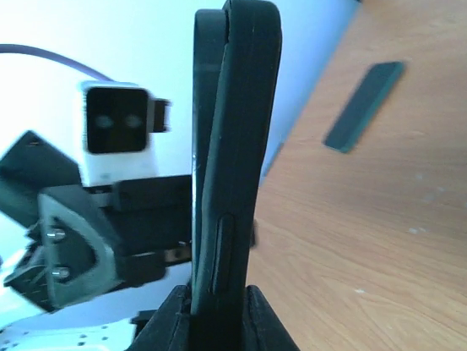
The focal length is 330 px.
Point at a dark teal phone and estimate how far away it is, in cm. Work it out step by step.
Location: (378, 81)
Opposite edges: (334, 149), (391, 62)
Span in pixels = sqrt((391 - 334)**2 + (149 - 62)**2) = 104 px
Real span ~ 14.8 cm
Depth = focal length * real span / span in pixels = 330 * 14.8 / 104 = 47.0 cm
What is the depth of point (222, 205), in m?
0.070
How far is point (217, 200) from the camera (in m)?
0.070
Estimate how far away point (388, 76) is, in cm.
46.7
